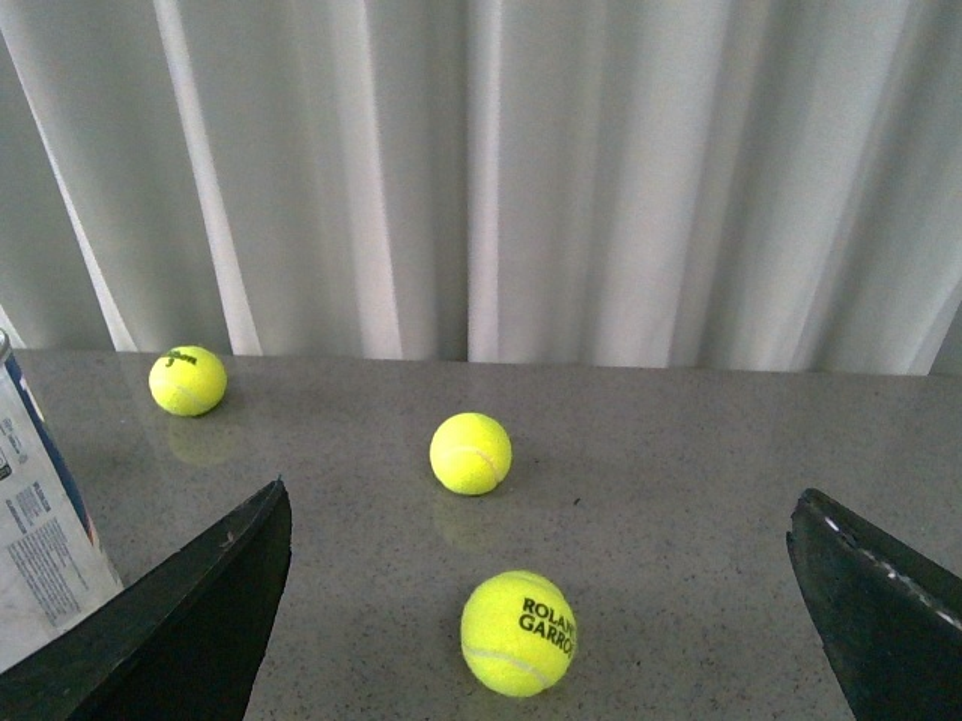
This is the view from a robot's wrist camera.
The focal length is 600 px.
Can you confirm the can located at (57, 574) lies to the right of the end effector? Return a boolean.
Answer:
False
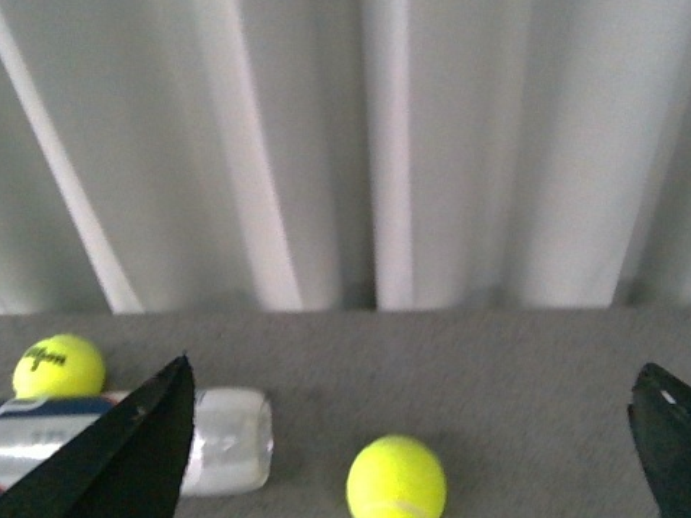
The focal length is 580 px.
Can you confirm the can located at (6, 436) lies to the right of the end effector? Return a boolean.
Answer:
False
